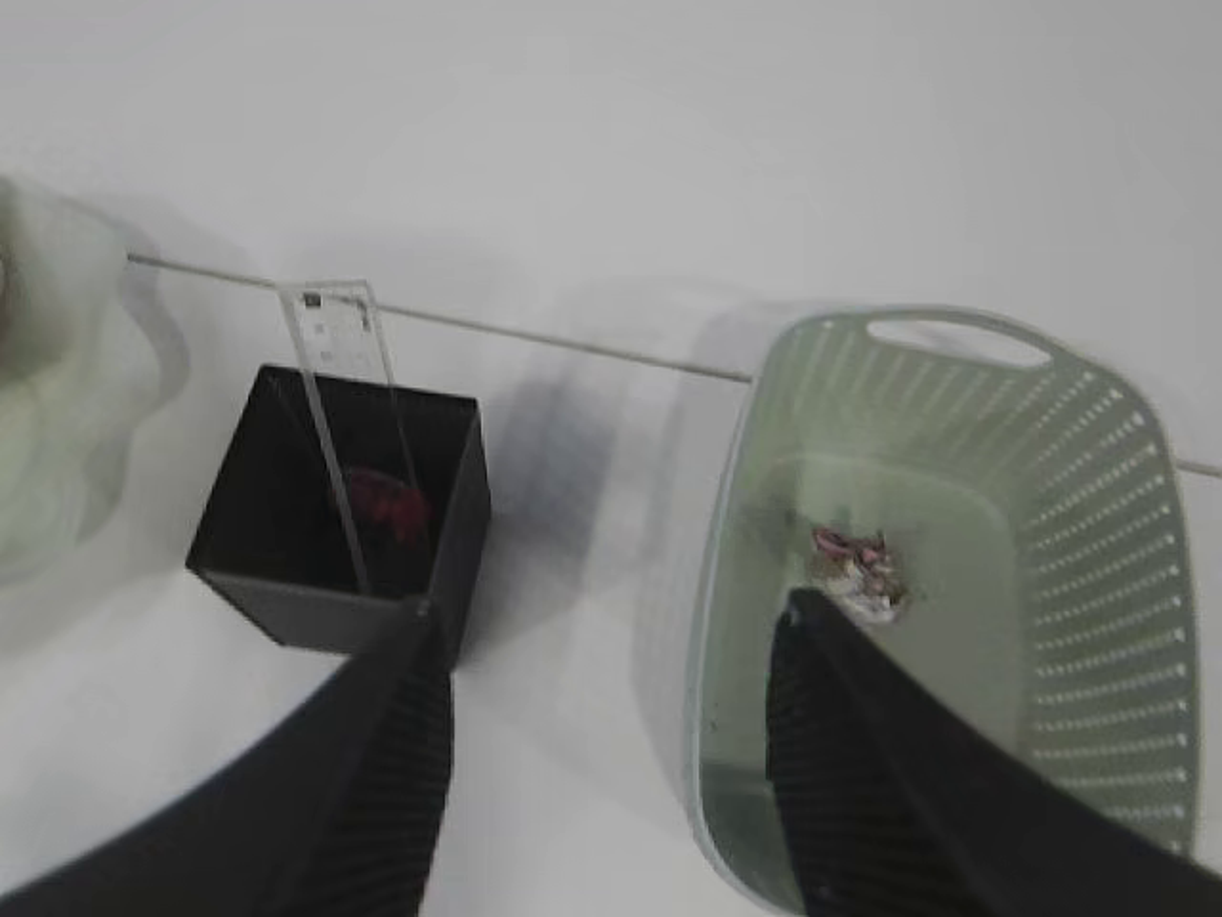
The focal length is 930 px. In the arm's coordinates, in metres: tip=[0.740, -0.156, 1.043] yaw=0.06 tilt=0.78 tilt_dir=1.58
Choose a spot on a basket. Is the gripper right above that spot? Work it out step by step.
Basket: at (1016, 482)
Where the gripper would land: (562, 721)
Offset right in the image ≈ 0.191 m
Offset up in the image ≈ 0.093 m
Image right, in the arm's axes = (cos(yaw), sin(yaw)) = (cos(0.06), sin(0.06)) = (0.998, 0.060)
Image up, in the arm's axes = (-sin(yaw), cos(yaw)) = (-0.060, 0.998)
Move = offset right × image right + offset up × image up = 0.191 × (0.998, 0.060) + 0.093 × (-0.060, 0.998) = (0.185, 0.104) m
New position = tip + move = (0.740, -0.156) + (0.185, 0.104) = (0.925, -0.052) m
Distance to move = √(0.185² + 0.104²) = 0.212 m
Lined up (within 0.02 m)? 0.212 ≥ 0.02, so no
